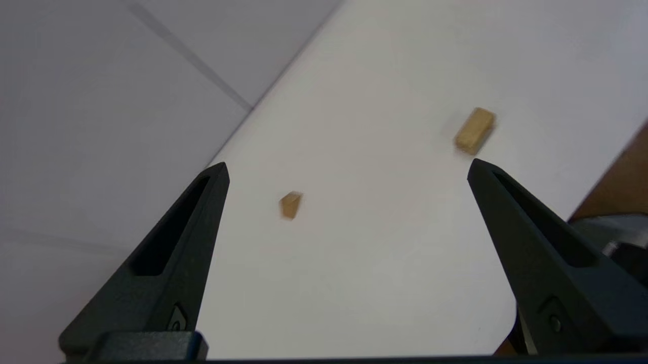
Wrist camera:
1. How far back from the lens is the arched block located at (474,130) (inches)? Leave out the unit.
18.2
2. The spot at pixel (159,76) vs the spot at pixel (492,219): how much deeper into the scene is the first (inches)? Leave out the unit.
16.8
3. How far away from the viewer does the spot at pixel (55,212) sit (inches)? Leave out the unit.
21.1
4. The spot at pixel (564,123) is how far from the camera (inches)? Leave out the unit.
17.8
5. Find the depth of the spot at pixel (361,324). Give it in inches. Leave out the unit.
18.4
6. Looking at this photo, what's the depth of the spot at pixel (442,223) (inches)? Leave out the unit.
18.5
7. Please tell me the depth of the spot at pixel (96,86) as seen from the camera. Give it in inches. Leave out the unit.
19.0
8. What's the spatial distance between the spot at pixel (492,219) and the spot at pixel (96,86) (inches)? Leave out the unit.
22.6
